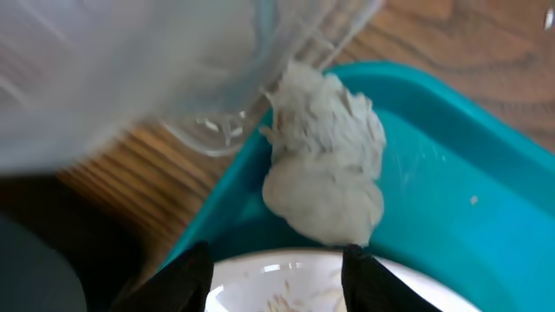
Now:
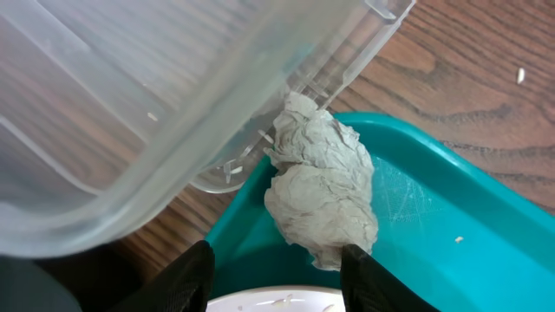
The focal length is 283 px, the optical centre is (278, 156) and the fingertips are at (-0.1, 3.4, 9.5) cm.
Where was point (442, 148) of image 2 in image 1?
[460, 99]
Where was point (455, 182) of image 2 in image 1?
[474, 138]
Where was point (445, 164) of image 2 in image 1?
[463, 118]
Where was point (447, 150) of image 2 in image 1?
[465, 101]
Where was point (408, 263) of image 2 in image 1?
[419, 229]
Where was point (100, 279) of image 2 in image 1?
[98, 247]
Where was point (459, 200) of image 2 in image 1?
[475, 158]
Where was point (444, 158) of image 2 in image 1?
[462, 110]
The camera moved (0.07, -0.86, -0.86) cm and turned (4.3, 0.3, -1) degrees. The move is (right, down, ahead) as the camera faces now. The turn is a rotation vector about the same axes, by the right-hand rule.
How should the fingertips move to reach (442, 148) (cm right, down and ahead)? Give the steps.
Match in image 1: (460, 99)
Lens distortion: small
Without the rotation = (460, 99) rotated by (-4.3, -0.3, 1) degrees = (457, 124)
Shift in y = 124 - 148 = -24 px
Pixels from centre = 124 - 156 = -32 px
Depth = (focal length × move down - pixels from centre × move ahead) / shift = (283 × (-0.86) - (-32) × (-0.86)) / (-24) = (-243.38 - 27.52) / (-24) = -270.9 / (-24) = 11.3 cm
Right of the camera = (x - centre x) × depth / focal length = (442 - 278) × 11.3 / 283 = 6.5 cm
Down from the camera = (y - centre y) × depth / focal length = (148 - 156) × 11.3 / 283 = -0.3 cm
Offset = (right, down, depth) - fingertips = (6.5, -0.3, 11.3) - (-0.1, 3.4, 9.5) = (6.6, -3.7, 1.8) cm
If I closed now, would that point be between the fingertips? no
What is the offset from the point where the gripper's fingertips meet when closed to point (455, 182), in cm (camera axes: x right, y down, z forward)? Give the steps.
Match in image 1: (474, 138)
Lens distortion: small
Without the rotation = (474, 138) rotated by (-4.3, -0.3, 1) degrees = (472, 163)
Shift in y = 163 - 182 = -19 px
Pixels from centre = 163 - 156 = 7 px
Depth = (focal length × move down - pixels from centre × move ahead) / shift = (283 × (-0.86) - 7 × (-0.86)) / (-19) = (-243.38 - (-6.02)) / (-19) = -237.36 / (-19) = 12.5 cm
Right of the camera = (x - centre x) × depth / focal length = (455 - 278) × 12.5 / 283 = 7.8 cm
Down from the camera = (y - centre y) × depth / focal length = (182 - 156) × 12.5 / 283 = 1.1 cm
Offset = (right, down, depth) - fingertips = (7.8, 1.1, 12.5) - (-0.1, 3.4, 9.5) = (7.9, -2.3, 3.0) cm
If I closed now, would that point be between the fingertips? no
